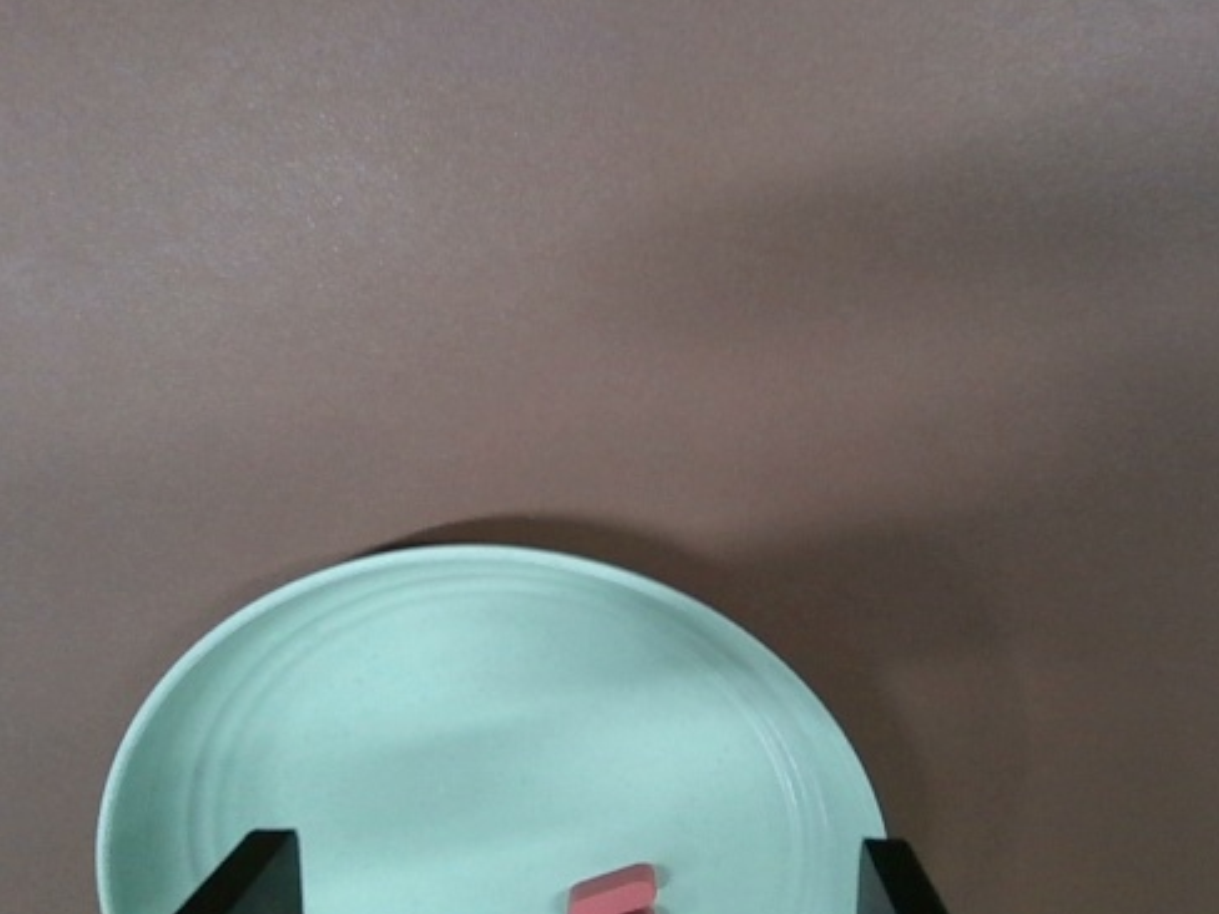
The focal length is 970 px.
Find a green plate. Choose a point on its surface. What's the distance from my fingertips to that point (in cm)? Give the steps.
Where the fingertips would meet: at (581, 888), depth: about 16.4 cm
Green plate: at (480, 725), depth: about 25.2 cm
Forward = object depth - fingertip depth = 25.2 - 16.4 = 8.8 cm
Right of the fingertips: about -3.2 cm
Down from the fingertips: about -0.9 cm
Distance = sqrt(forward^2 + right^2 + down^2) = sqrt(8.8^2 + (-3.2)^2 + (-0.9)^2) = 9.4 cm
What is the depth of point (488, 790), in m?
0.26
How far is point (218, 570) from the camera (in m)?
0.24
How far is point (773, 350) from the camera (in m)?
0.23
